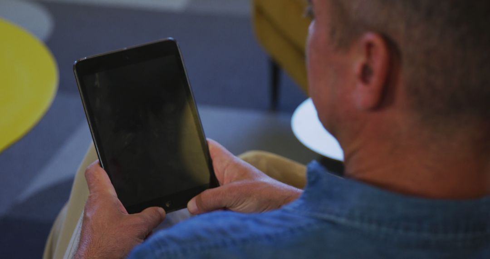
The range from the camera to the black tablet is 106.6 cm.
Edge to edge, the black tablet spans 13.2 cm.
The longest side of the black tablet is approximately 20.9 cm.
